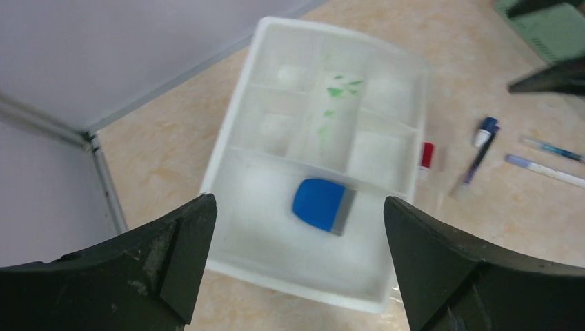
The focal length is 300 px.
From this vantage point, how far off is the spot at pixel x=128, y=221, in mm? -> 533
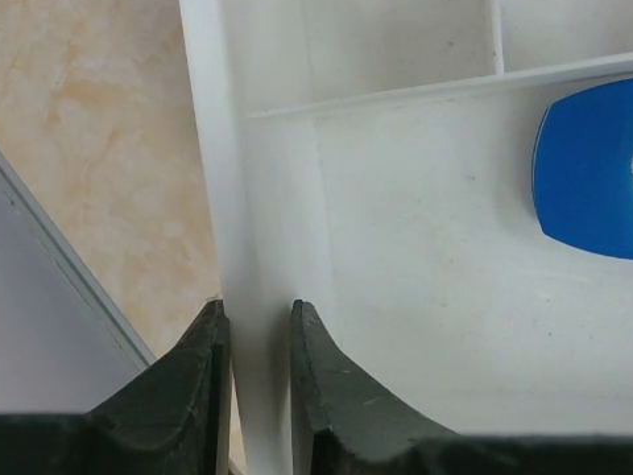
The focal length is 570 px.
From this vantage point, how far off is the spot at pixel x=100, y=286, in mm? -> 457
